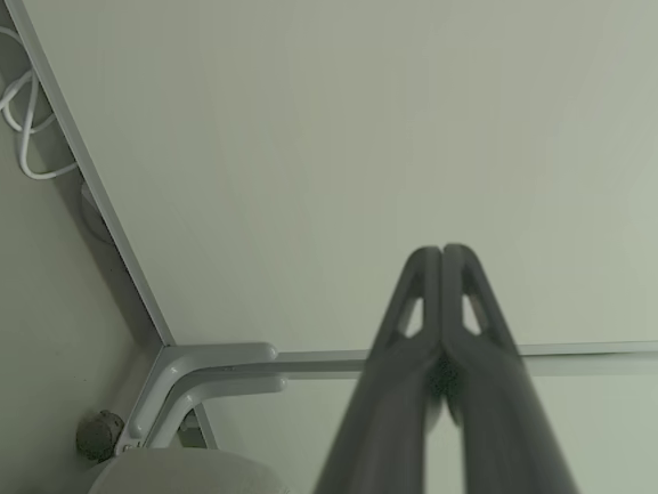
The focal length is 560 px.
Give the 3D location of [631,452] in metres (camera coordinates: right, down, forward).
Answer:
(0.570, 0.398, 0.980)

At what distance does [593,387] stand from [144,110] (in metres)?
0.80

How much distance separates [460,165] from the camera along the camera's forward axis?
0.70 metres

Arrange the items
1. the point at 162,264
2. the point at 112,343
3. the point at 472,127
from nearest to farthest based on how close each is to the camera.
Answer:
the point at 472,127
the point at 162,264
the point at 112,343

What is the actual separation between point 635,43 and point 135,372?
0.92m

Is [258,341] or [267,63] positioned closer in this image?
[267,63]

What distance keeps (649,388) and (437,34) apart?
69.9 centimetres

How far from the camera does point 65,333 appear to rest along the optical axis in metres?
0.87

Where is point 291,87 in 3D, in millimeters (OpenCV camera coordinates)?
(-43, -190, 680)

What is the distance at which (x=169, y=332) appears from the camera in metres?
0.98

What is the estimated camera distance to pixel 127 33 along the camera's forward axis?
0.68 metres

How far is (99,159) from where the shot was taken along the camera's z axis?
0.79 meters

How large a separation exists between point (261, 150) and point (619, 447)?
2.763 ft

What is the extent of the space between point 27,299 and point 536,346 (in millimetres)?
719

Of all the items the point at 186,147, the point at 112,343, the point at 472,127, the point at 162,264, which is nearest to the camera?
the point at 472,127

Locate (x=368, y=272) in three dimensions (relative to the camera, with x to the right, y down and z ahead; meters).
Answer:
(0.061, 0.037, 0.836)

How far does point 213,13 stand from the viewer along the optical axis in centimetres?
64.3

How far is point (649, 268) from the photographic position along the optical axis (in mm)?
743

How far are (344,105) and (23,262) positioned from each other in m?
0.45

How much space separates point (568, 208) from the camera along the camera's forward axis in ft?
2.32

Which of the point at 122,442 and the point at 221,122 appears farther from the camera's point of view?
the point at 122,442

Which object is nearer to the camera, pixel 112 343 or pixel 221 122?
pixel 221 122

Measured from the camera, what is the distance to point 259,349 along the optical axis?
0.97m
